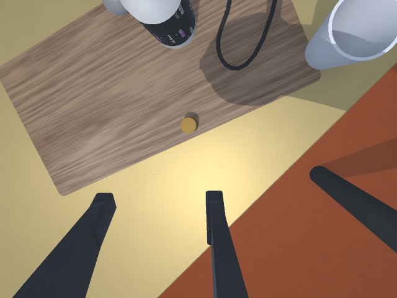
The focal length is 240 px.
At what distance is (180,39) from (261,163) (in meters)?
0.21

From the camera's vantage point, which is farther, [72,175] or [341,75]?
[72,175]

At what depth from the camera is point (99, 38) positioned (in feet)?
1.20

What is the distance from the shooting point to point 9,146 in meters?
0.42

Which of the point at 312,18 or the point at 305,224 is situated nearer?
the point at 312,18

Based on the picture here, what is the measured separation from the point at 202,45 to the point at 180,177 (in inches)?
7.89

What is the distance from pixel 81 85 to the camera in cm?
38.2

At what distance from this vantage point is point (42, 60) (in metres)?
0.39

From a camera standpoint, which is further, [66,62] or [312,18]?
[66,62]

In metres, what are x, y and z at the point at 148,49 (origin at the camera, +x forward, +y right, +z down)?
(0.359, -0.075, -0.149)

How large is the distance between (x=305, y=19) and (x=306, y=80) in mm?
80

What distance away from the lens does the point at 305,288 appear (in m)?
1.31

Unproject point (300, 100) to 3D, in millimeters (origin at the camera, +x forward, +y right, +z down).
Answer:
(342, 145, -68)

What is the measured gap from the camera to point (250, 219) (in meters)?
1.30

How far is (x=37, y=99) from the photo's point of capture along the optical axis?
396 mm

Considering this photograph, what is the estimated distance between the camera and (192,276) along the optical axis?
1.40m

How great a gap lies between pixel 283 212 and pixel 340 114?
1037 millimetres
